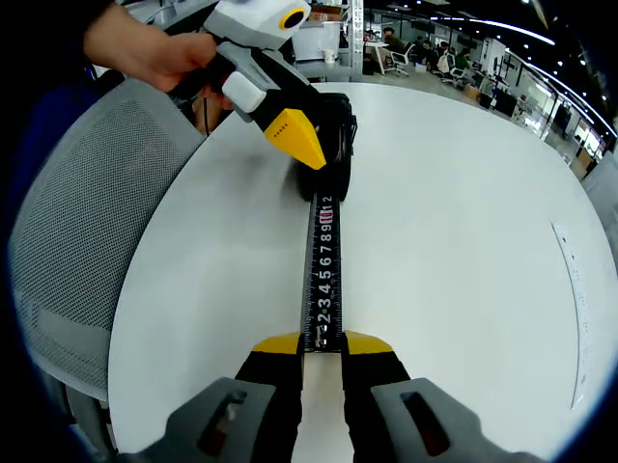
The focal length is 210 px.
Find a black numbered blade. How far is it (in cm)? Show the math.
Pixel: (323, 270)
Edges: (305, 270), (340, 270)
Span in pixels = 340 − 305 = 35 px
Real span ≈ 2.3 cm
Depth = focal length × real span / span in pixels = 210 × 2.3 / 35 = 13.8 cm
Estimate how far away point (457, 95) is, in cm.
265.0
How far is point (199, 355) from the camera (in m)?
0.120
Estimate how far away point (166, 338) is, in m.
0.125
